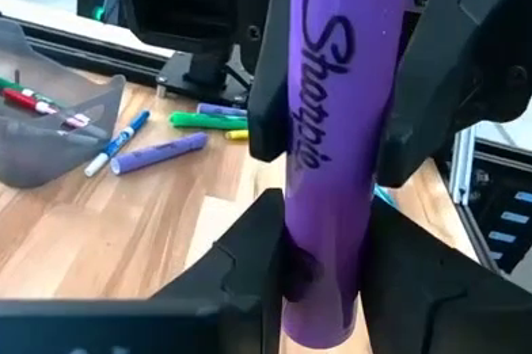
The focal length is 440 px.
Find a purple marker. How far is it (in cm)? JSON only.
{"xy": [129, 162], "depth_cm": 46.2}
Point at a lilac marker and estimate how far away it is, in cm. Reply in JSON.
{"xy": [205, 107], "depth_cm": 58.9}
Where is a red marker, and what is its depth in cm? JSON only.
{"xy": [18, 98], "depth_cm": 50.5}
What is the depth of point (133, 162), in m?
0.464
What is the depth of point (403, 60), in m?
0.081
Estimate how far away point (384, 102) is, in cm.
7.4
